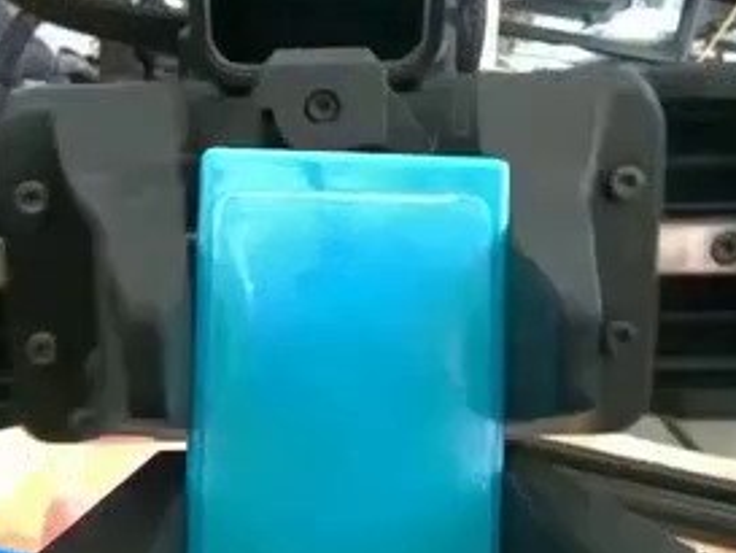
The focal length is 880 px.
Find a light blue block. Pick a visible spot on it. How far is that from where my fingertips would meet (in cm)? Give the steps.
Where the fingertips would meet: pixel (353, 494), depth ≈ 10.9 cm
Light blue block: pixel (346, 441), depth ≈ 9.4 cm
Ahead = object depth − fingertip depth = 9.4 − 10.9 = -1.5 cm
Right of the fingertips ≈ -0.2 cm
Down from the fingertips ≈ -0.8 cm
Distance = √(ahead² + right² + down²) = √((-1.5)² + (-0.2)² + (-0.8)²) = 1.7 cm
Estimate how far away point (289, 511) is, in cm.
9.3
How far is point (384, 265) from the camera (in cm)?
9.5
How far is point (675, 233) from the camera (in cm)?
14.2
